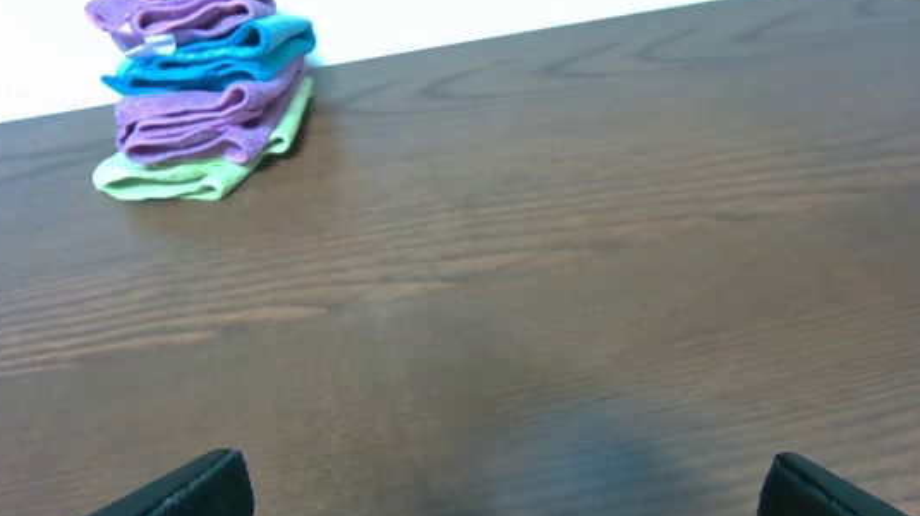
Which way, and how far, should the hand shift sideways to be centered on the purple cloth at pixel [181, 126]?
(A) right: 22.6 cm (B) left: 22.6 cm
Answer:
(B)
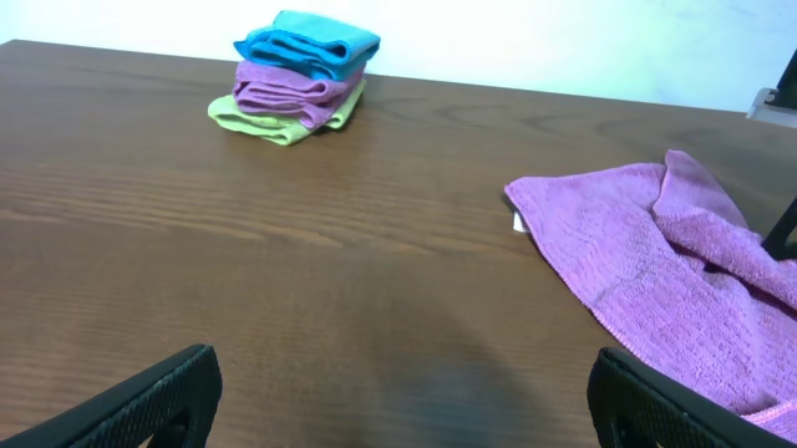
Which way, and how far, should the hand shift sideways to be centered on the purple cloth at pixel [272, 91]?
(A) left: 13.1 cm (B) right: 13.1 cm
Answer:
(A)
